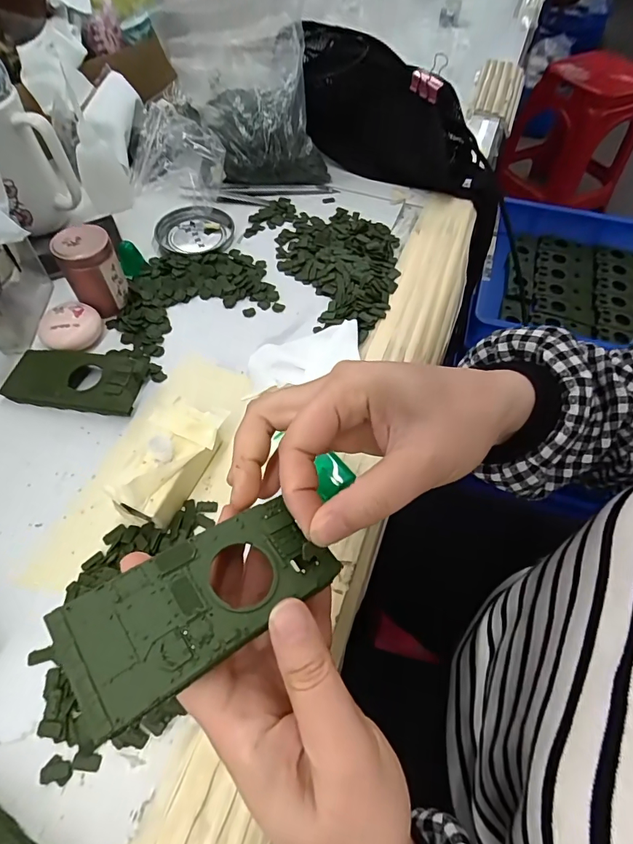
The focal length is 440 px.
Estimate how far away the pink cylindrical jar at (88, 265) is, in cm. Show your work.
Endpoints: (70, 226), (117, 315)
Real span ≈ 8.5 cm
Span in the image = √((117 - 70)² + (315 - 226)²) = 101 px
Distance from the camera = focal length · real span / span in the image = 440 · 8.5 / 101 = 37.0 cm
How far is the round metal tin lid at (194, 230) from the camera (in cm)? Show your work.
Endpoints: (154, 230), (234, 230)
Real span ≈ 8.4 cm
Span in the image = 234 - 154 = 80 px
Distance from the camera = focal length · real span / span in the image = 440 · 8.4 / 80 = 46.2 cm
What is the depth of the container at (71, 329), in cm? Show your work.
Endpoints: (38, 325), (104, 325)
Real span ≈ 5.5 cm
Span in the image = 104 - 38 = 66 px
Distance from the camera = focal length · real span / span in the image = 440 · 5.5 / 66 = 36.7 cm
